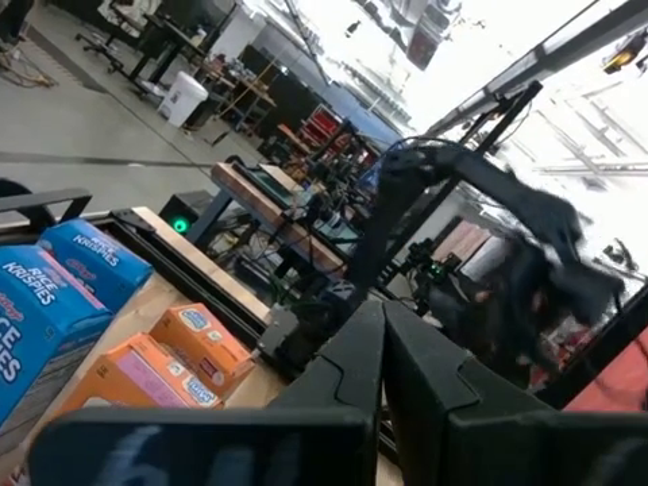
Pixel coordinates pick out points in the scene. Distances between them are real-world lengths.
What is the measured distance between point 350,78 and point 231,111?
1.446 meters

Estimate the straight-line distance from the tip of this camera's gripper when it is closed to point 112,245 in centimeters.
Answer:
28.9

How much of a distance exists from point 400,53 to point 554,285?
4960 mm

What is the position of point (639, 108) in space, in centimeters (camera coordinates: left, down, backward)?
(-258.4, -110.2, -342.8)

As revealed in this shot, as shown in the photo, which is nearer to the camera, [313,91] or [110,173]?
[110,173]

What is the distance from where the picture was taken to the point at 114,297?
32.6 centimetres

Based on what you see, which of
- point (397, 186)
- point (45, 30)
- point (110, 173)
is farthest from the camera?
point (45, 30)

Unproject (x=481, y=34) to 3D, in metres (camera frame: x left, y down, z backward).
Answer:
(-1.506, -1.995, -4.096)

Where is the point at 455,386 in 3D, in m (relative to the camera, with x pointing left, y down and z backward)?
(-0.019, 0.021, -0.063)

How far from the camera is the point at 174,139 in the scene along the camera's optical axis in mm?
4749

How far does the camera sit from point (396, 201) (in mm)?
708

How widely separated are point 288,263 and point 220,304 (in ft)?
7.664

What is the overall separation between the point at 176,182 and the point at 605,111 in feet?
12.612

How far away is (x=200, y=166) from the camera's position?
458.9cm

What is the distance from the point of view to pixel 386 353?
8.6cm

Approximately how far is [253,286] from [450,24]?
3315 mm

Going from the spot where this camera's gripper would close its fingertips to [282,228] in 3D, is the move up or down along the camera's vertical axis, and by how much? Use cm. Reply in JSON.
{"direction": "up", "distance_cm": 7.5}

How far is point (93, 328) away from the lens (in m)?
0.273

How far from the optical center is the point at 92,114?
3720 mm

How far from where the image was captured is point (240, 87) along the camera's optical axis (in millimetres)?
5178

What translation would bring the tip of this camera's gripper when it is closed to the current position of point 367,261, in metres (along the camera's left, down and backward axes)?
(-0.056, 0.010, -0.599)

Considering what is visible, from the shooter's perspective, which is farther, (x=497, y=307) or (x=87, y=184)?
(x=87, y=184)

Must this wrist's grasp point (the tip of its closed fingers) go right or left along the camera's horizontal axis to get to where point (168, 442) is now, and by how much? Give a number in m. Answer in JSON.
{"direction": "left", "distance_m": 0.028}

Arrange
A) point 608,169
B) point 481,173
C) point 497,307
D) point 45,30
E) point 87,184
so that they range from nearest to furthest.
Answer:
1. point 497,307
2. point 481,173
3. point 87,184
4. point 608,169
5. point 45,30

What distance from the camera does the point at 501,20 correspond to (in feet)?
12.313

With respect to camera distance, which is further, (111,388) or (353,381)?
(111,388)

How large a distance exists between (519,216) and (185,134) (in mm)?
5104
